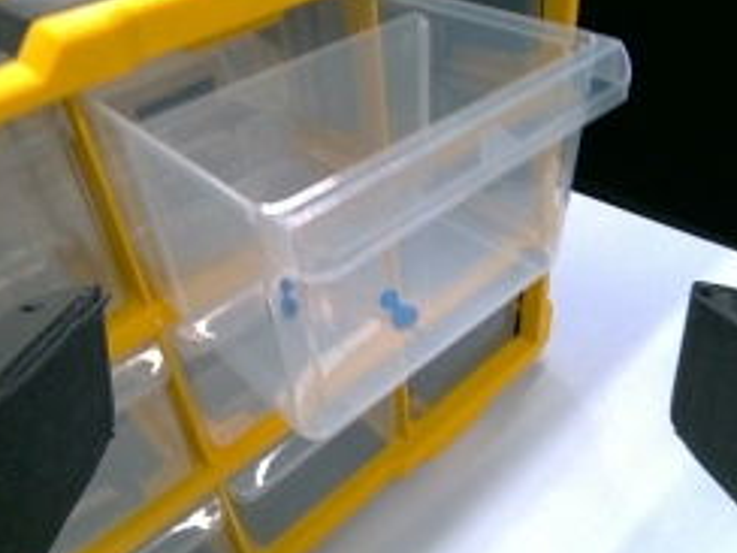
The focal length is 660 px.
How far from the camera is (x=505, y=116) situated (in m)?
0.158

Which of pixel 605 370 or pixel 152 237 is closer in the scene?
pixel 152 237

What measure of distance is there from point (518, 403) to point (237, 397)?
0.757 ft

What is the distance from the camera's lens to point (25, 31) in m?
0.173

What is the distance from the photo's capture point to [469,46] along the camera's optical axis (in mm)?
218

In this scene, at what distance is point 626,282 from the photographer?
541 mm

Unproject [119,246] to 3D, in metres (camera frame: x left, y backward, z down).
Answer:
(0.084, -0.214, -0.010)

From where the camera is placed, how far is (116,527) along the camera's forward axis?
0.266m

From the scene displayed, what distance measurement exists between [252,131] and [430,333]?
83 mm

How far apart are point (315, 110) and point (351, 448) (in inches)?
8.86

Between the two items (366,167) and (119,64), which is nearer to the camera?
(366,167)

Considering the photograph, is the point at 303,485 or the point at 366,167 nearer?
the point at 366,167

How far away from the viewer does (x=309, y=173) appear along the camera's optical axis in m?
0.222

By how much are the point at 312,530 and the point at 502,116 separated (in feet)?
0.924

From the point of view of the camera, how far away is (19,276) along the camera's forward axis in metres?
0.194

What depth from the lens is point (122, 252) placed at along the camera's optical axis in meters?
0.215

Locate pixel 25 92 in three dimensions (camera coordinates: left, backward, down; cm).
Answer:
(8.9, -16.3, -4.8)

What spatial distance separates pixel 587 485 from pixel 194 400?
25.5cm

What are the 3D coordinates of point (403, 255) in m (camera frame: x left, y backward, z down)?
(-0.009, -0.179, -0.006)

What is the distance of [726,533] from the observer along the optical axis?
0.374 m

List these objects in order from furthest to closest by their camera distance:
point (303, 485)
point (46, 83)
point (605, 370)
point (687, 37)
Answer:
point (687, 37)
point (605, 370)
point (303, 485)
point (46, 83)

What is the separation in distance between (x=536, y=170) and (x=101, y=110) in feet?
0.426

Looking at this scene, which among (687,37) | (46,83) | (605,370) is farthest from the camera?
(687,37)
